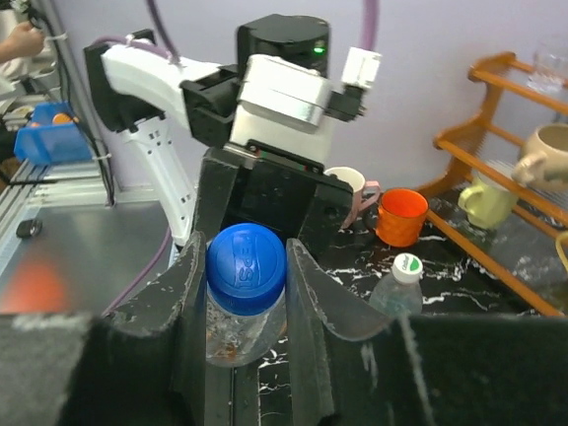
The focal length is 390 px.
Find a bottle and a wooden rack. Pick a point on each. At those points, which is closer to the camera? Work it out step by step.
Bottle: pixel (395, 297), depth ≈ 46.8 cm
Wooden rack: pixel (461, 140), depth ≈ 77.1 cm
Depths: 46.8 < 77.1
Answer: bottle
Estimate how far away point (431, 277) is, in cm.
70.3
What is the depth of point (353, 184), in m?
0.75
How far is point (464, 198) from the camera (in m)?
0.71
